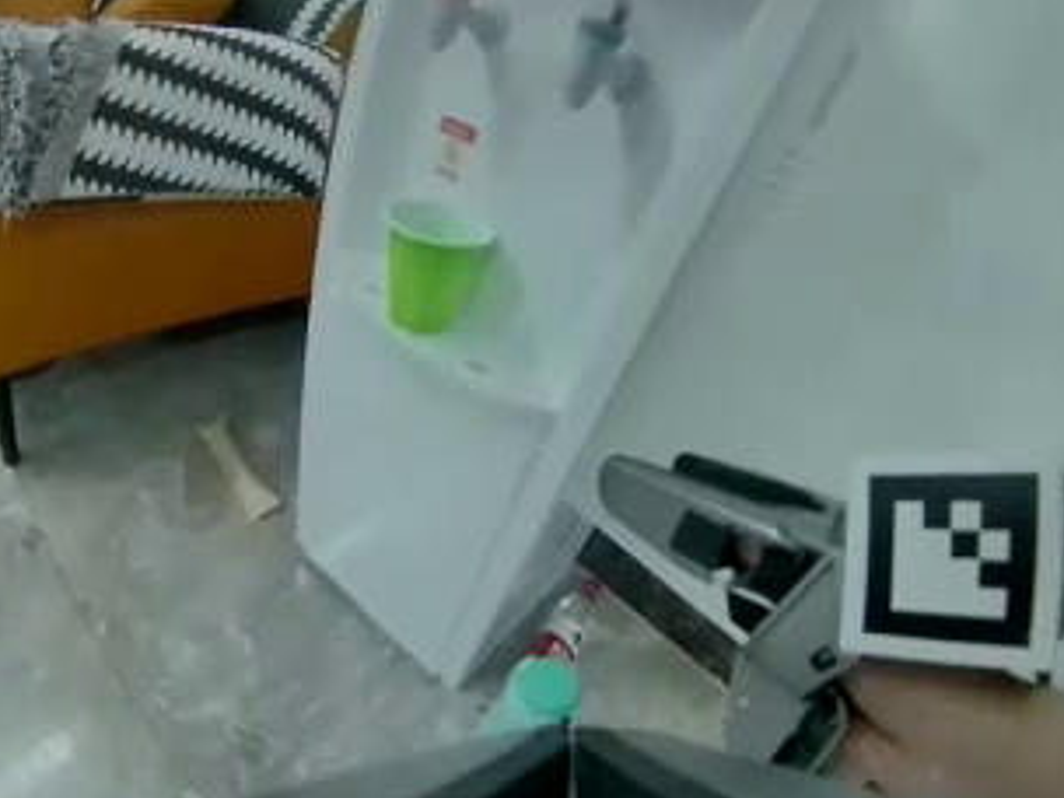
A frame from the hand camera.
How long is the green cup at pixel (446, 271), as best you can tell? Give it in centimetres. No need to be exact. It's 9cm long.
How wide is the green cup at pixel (446, 271) where the fingers would close on it? Give it in centimetres. No need to be exact. roughly 7cm
Depth-wise, which is further back, the black-and-white striped throw at pixel (204, 103) or the green cup at pixel (446, 271)? the black-and-white striped throw
